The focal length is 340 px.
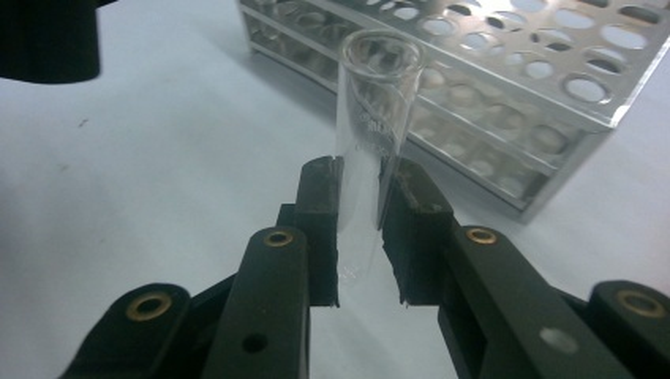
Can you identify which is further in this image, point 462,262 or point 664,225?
point 664,225

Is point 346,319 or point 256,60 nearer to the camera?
point 346,319

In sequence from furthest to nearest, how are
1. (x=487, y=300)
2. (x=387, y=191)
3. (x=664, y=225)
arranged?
(x=664, y=225) > (x=387, y=191) > (x=487, y=300)

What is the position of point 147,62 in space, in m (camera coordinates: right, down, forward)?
(-0.154, -0.104, 0.281)

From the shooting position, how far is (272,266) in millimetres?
65

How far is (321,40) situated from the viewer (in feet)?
0.71

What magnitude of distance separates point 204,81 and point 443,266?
0.25m

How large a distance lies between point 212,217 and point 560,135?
177 mm

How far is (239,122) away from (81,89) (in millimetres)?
135

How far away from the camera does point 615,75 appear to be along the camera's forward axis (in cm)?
14.0

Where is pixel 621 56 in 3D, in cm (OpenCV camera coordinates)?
(12.4, -5.7, 14.7)

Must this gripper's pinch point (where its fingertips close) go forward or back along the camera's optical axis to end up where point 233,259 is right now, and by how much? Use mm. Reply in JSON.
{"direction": "forward", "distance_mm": 67}

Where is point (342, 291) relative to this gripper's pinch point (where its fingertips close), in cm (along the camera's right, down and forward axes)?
(-0.5, 4.3, 5.6)

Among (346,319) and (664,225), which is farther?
(664,225)

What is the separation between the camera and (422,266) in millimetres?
79

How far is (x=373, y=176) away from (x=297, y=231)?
2.2 cm

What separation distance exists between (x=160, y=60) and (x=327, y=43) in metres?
0.15

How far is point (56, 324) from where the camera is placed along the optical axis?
16.2cm

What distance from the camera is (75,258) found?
0.597 ft

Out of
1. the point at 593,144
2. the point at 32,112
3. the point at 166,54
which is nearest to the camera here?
the point at 593,144

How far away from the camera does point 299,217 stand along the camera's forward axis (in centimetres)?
7.8

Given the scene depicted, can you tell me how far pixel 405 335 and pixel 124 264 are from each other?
147 millimetres

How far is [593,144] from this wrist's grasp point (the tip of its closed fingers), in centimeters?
9.9

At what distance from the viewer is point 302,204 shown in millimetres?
81

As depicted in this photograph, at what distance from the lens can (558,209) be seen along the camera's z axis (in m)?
0.19

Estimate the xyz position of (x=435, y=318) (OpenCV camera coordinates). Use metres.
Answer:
(0.047, 0.060, 0.160)

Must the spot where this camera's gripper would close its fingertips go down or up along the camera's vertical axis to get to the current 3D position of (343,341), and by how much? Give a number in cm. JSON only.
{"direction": "down", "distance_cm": 6.3}
